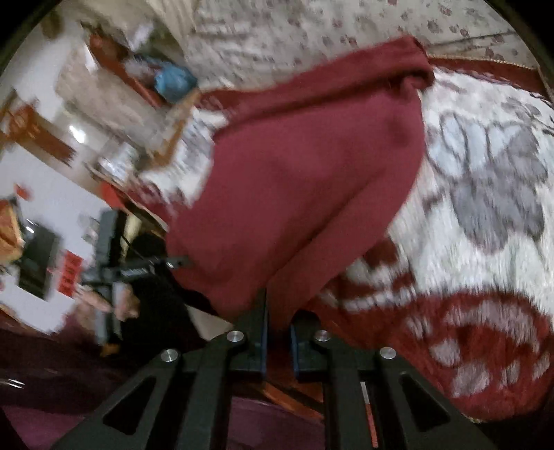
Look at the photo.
Operator: How far is the spot at (233, 194) from where the picture was taken in centimetres?
Robot: 27.2
Operator: camera to the spot at (111, 180) distance pls
Answer in centimetres.
Robot: 121.6
Operator: what is distance between the spot at (111, 180) and the spot at (176, 159)
Answer in centimetres.
Robot: 113.9
Operator: Would the spot at (428, 119) be farther from the viewpoint than the spot at (197, 134)? Write 1 for yes and 0 for no.
Robot: 0
Operator: Estimate how far from the lens the spot at (374, 123) is. Answer in centimetres.
Robot: 17.3
Operator: Would you say the spot at (176, 159) sits under 100 centimeters away from the camera? Write 1 for yes and 0 for no.
Robot: 1
Operator: What distance is the spot at (111, 147) from the camera at in centimetres?
Robot: 116.8
Operator: how far is it the spot at (374, 123) to the spot at (111, 147)
Answer in centimetres.
Robot: 176.9
